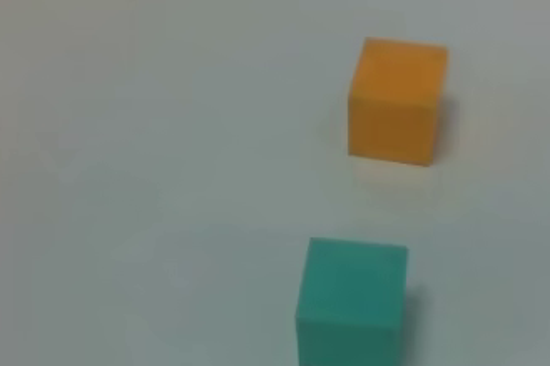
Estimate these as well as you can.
Input: To move the loose orange block at pixel [398, 99] closer to the middle of the picture, which way would it have to go, left or right?
Output: left
Input: Could the gripper sweep through the whole right half of the photo and hit the loose orange block at pixel [398, 99]?
Output: yes
